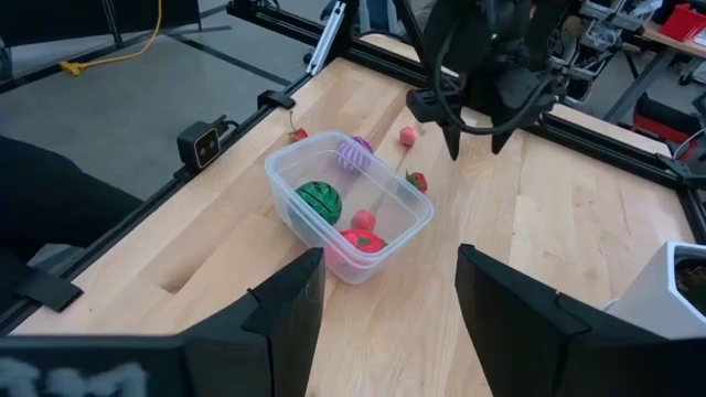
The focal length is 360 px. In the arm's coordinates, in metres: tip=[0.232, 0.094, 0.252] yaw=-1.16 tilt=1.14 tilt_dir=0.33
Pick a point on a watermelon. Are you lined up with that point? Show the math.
Watermelon: at (317, 193)
Spot straight below the gripper: below the image
Offset right in the image: about -0.019 m
Offset up in the image: about 0.218 m
Image right, in the arm's axes = (cos(yaw), sin(yaw)) = (cos(-1.16), sin(-1.16)) = (0.399, -0.917)
Image up, in the arm's axes = (-sin(yaw), cos(yaw)) = (0.917, 0.399)
Move = offset right * image right + offset up * image up = -0.019 * (0.399, -0.917) + 0.218 * (0.917, 0.399) = (0.192, 0.104) m
Target = tip + move = (0.232, 0.094) + (0.192, 0.104) = (0.424, 0.198) m
Length of the move = sqrt(0.192^2 + 0.104^2) = 0.218 m
Lined up (within 0.02 m)? 0.218 >= 0.02, so no
